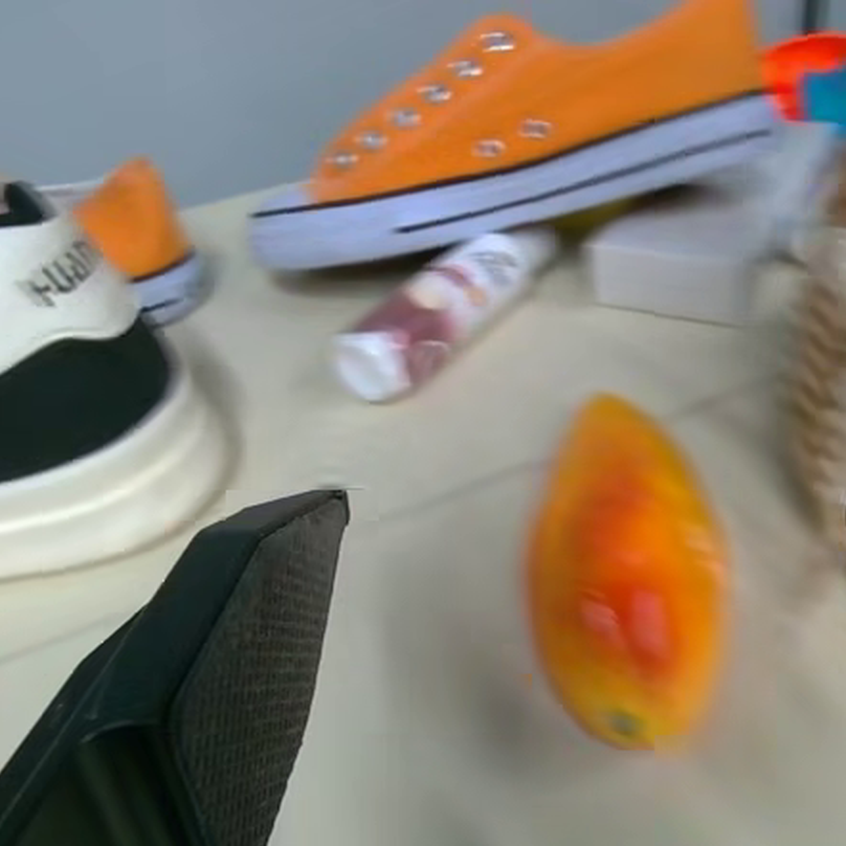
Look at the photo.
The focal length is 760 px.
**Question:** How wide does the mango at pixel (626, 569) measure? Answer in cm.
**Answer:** 5.3cm wide.

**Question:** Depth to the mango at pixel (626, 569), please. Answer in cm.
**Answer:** The camera is 17.8cm from the mango at pixel (626, 569).

